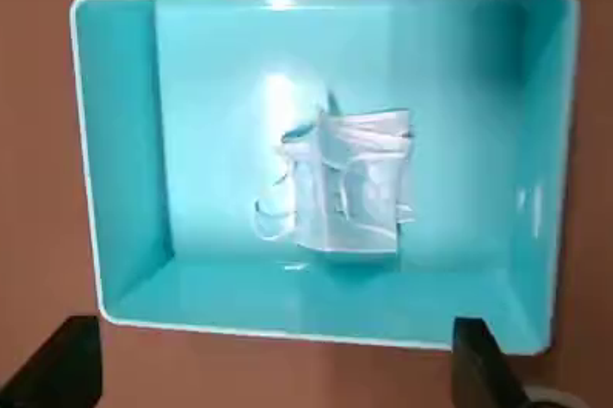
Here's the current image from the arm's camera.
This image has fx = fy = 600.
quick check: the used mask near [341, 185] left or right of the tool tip My answer: right.
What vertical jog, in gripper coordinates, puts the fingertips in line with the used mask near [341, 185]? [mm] Move 30 millimeters down.
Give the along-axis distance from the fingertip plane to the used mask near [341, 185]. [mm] 314 millimeters ahead.
